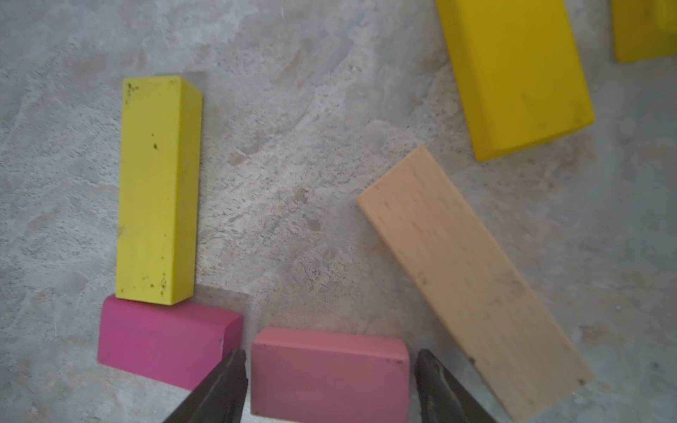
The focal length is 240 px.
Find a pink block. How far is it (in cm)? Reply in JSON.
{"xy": [323, 376], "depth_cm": 8.7}
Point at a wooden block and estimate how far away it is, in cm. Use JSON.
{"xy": [492, 313], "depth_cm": 8.2}
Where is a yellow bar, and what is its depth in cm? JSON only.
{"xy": [520, 80], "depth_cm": 7.8}
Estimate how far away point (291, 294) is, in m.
0.107
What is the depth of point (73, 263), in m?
0.128
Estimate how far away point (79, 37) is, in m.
0.125
